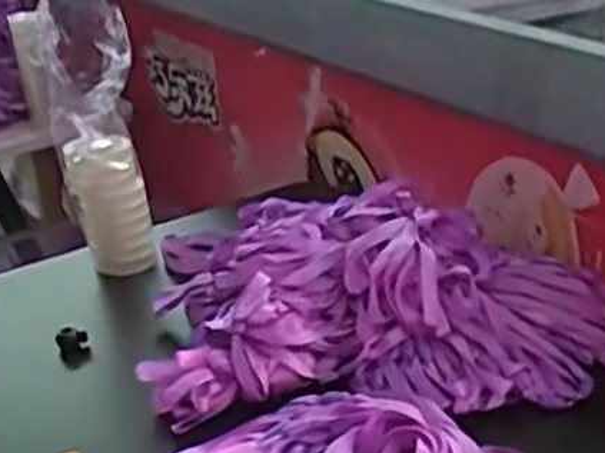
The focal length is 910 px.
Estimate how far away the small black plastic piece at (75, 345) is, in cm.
61.9
